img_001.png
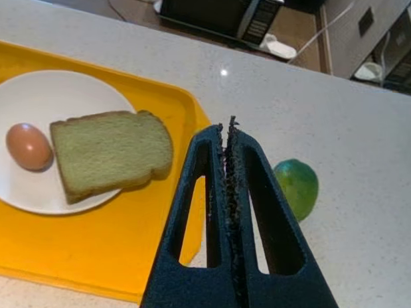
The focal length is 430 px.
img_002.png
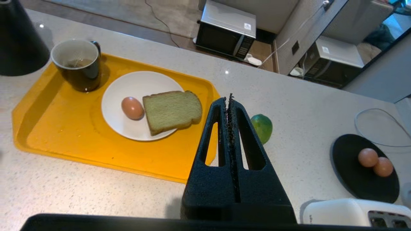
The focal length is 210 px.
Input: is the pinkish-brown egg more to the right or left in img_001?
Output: left
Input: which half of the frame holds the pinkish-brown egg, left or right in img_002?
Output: left
